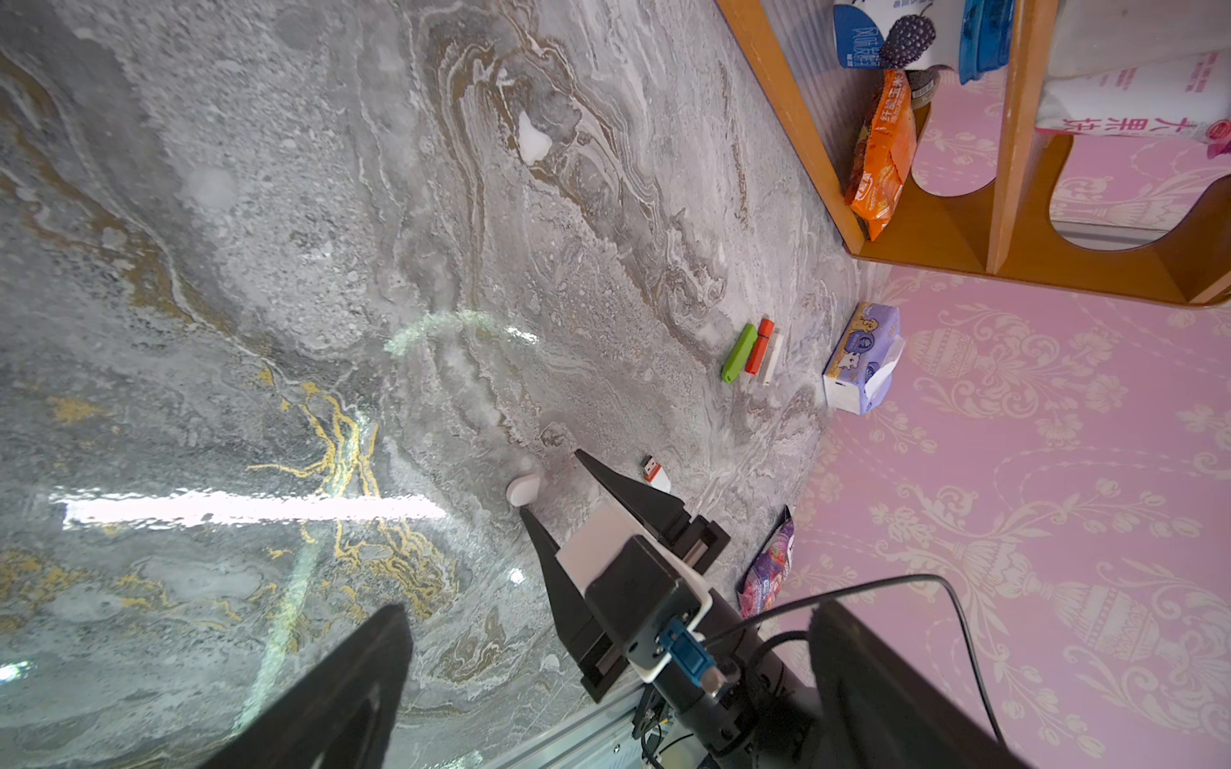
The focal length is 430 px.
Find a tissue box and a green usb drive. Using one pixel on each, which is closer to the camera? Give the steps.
Tissue box: pixel (861, 364), depth: about 62.0 cm
Green usb drive: pixel (737, 359), depth: about 41.7 cm
Comparison: 41.7 < 62.0
Closer to the camera: green usb drive
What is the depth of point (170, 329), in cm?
13.9
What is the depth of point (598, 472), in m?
0.26
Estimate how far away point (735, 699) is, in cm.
21.2
